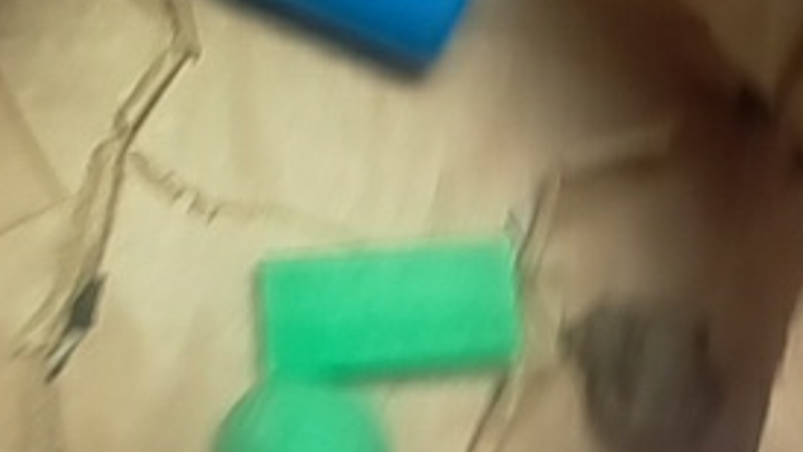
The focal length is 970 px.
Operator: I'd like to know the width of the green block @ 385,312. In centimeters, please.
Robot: 3.2 centimeters
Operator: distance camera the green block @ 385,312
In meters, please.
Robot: 0.232 meters
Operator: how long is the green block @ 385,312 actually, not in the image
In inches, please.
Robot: 2.4 inches
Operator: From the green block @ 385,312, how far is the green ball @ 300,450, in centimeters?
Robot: 4.5 centimeters
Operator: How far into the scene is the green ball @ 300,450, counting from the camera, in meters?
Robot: 0.204 meters
